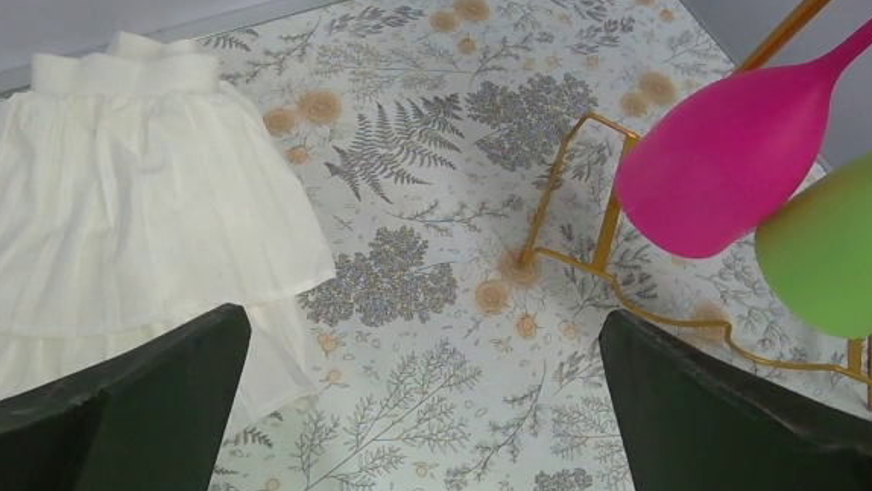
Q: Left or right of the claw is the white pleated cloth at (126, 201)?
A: Left
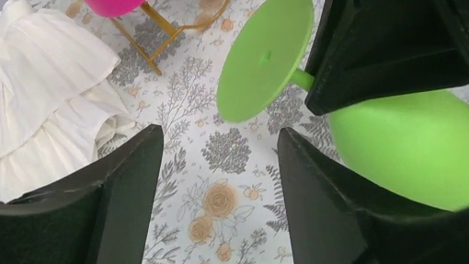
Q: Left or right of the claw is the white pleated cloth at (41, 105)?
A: Left
